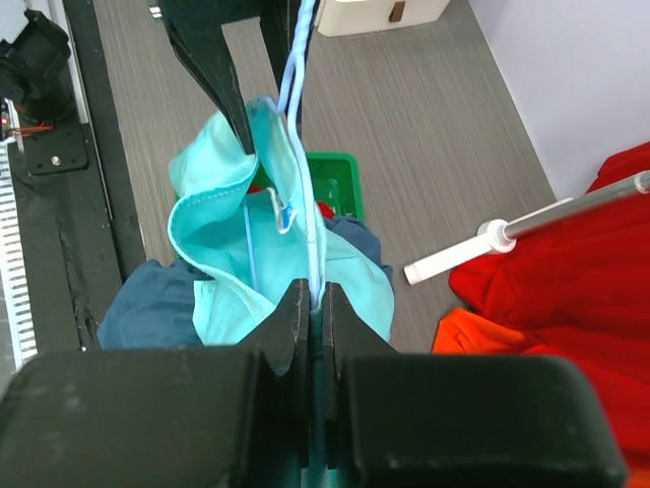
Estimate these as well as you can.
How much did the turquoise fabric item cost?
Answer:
The photo can't show what the turquoise fabric item cost.
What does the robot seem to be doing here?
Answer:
It seems to be handling a piece of turquoise fabric with its grippers.
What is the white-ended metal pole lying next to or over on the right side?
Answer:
Red fabric
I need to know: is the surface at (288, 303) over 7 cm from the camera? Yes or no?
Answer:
Yes.
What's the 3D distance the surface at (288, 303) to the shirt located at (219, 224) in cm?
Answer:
18.9 cm.
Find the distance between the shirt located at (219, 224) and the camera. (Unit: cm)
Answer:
29.2 cm.
